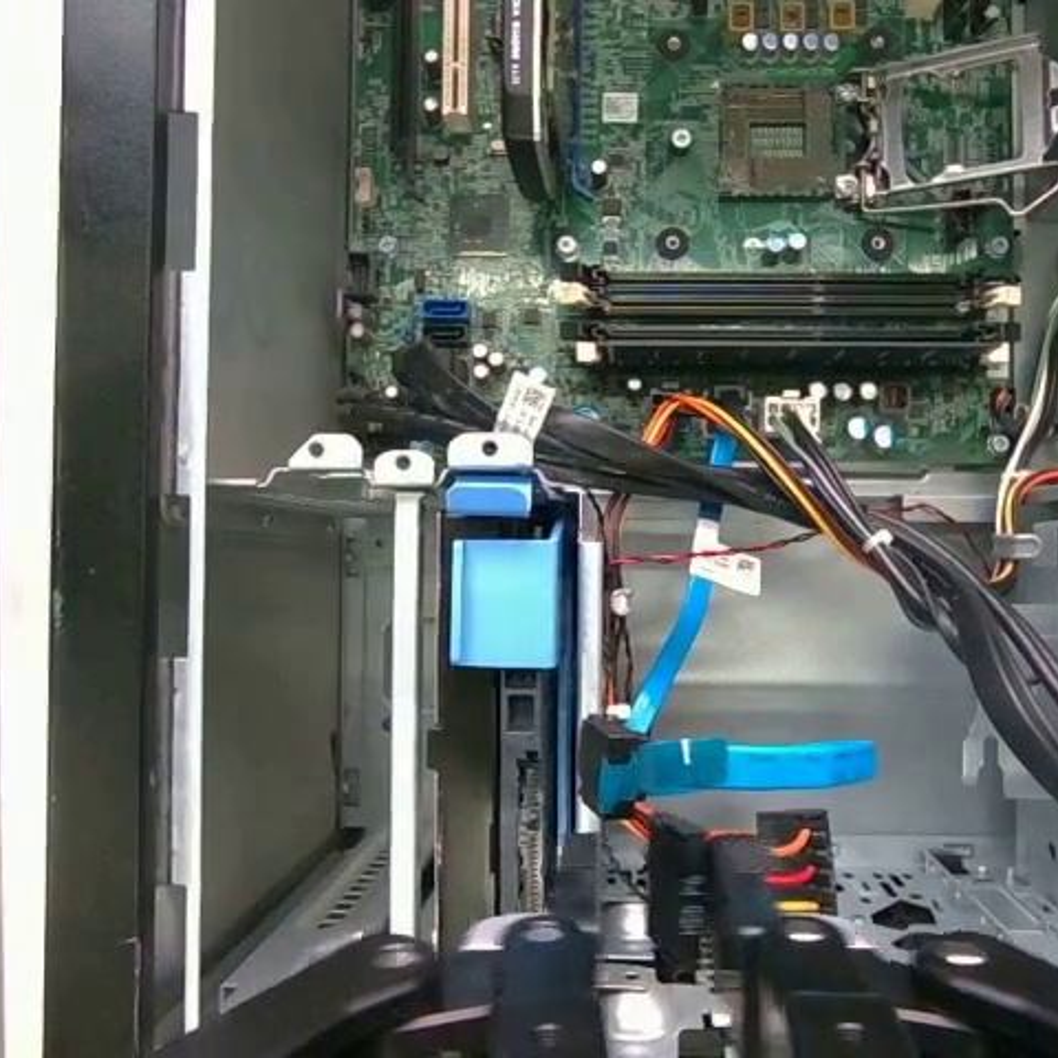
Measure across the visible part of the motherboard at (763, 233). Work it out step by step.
True size ≈ 24.6 cm
Opposite edges: (351, 233), (1012, 233)
Apparent size = 1012 - 351 = 661 px
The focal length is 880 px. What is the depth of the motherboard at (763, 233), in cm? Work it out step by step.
Depth = focal length · true size / apparent size = 880 · 24.6 / 661 = 32.8 cm
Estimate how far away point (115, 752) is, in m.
0.166
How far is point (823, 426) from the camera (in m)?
0.319
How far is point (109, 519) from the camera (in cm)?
16.7
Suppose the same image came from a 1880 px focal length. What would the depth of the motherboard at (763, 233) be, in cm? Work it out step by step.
Depth = focal length · true size / apparent size = 1880 · 24.6 / 661 = 70.0 cm
